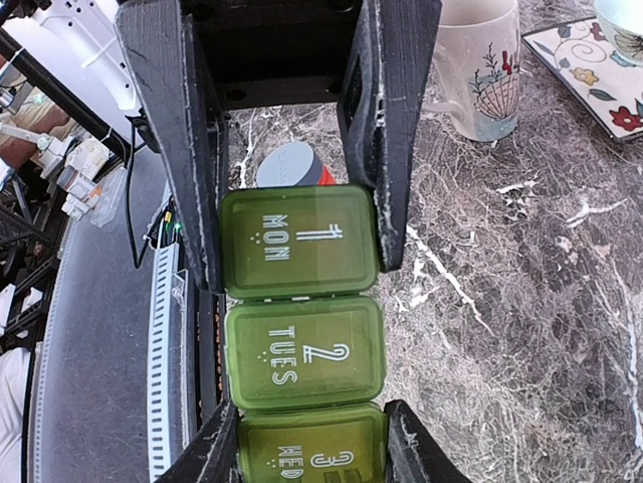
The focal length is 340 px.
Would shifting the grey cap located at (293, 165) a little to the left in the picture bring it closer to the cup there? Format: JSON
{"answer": "no"}
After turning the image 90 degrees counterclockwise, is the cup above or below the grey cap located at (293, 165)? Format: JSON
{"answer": "above"}
